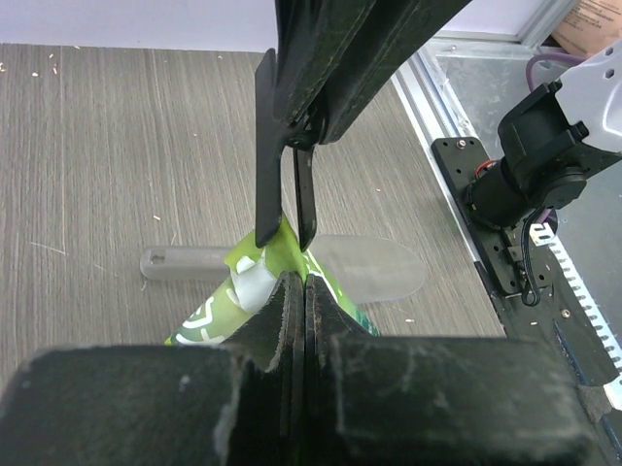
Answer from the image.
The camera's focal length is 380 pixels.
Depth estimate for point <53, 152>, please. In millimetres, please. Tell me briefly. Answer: From the viewpoint of this photo, point <53, 152> is 341 mm away.
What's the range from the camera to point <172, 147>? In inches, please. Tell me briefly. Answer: Point <172, 147> sits 15 in from the camera.
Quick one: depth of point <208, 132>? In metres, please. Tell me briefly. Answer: From where the picture was taken, point <208, 132> is about 0.39 m away.
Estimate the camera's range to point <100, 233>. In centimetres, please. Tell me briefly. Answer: The distance from the camera to point <100, 233> is 32 cm.
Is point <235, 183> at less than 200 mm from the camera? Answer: No
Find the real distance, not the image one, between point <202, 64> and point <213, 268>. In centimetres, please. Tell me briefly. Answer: The straight-line distance between point <202, 64> and point <213, 268> is 27 cm.
